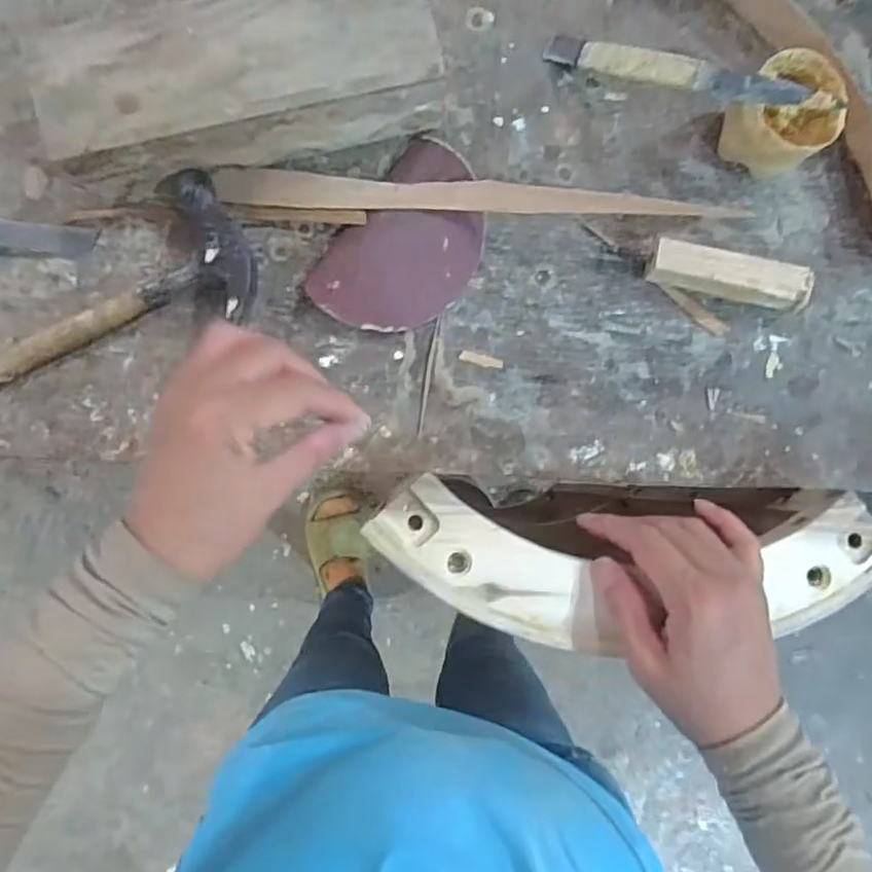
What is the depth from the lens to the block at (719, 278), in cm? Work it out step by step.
Opposite edges: (652, 259), (811, 293)
Physical span parallel to the image plane ≈ 9.9 cm
Span in the image = sqrt((811 - 652)^2 + (293 - 259)^2) = 163 px
Focal length ≈ 650 px
Depth = focal length * physical span / span in the image = 650 * 9.9 / 163 = 39.5 cm
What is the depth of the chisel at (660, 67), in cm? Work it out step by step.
Opposite edges: (546, 46), (807, 99)
Physical span parallel to the image plane ≈ 15.2 cm
Span in the image = sqrt((807 - 546)^2 + (99 - 46)^2) = 266 px
Depth = focal length * physical span / span in the image = 650 * 15.2 / 266 = 37.1 cm
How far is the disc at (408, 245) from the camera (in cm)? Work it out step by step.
Opposite edges: (462, 156), (332, 318)
Physical span parallel to the image plane ≈ 12.5 cm
Span in the image = sqrt((462 - 332)^2 + (318 - 156)^2) = 208 px
Depth = focal length * physical span / span in the image = 650 * 12.5 / 208 = 39.1 cm
